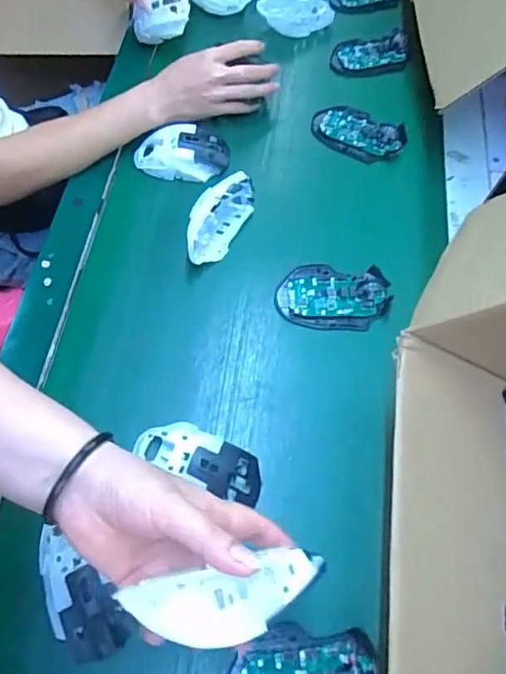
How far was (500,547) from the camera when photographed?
45.5cm

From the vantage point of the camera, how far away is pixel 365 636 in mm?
463

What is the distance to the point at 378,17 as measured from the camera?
77.4 centimetres

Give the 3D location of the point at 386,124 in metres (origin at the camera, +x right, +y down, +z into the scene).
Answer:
(0.164, -0.265, 0.664)

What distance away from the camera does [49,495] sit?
32.6 centimetres

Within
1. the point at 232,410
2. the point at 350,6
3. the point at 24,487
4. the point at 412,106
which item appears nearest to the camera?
the point at 24,487

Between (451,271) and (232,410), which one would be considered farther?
(232,410)

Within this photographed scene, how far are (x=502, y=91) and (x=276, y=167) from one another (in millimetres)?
321

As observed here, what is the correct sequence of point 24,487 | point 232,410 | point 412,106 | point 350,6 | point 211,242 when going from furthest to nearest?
point 350,6, point 412,106, point 211,242, point 232,410, point 24,487

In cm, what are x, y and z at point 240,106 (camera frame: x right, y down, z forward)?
(-1.6, -29.2, 66.3)

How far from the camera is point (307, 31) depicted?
754mm

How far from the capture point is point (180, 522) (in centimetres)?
30.8

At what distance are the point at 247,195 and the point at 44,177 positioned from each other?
25.5cm

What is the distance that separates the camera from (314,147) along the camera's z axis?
0.67 metres

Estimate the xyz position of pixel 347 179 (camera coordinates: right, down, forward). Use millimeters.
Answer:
(114, -193, 658)

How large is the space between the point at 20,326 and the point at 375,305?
37.6 centimetres

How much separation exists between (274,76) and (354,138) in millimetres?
127

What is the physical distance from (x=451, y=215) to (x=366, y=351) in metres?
0.20

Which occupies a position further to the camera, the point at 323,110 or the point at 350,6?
the point at 350,6

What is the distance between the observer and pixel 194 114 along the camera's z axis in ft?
2.14

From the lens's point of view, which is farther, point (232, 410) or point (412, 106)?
point (412, 106)

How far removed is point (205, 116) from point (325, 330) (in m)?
0.31

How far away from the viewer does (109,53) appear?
840mm
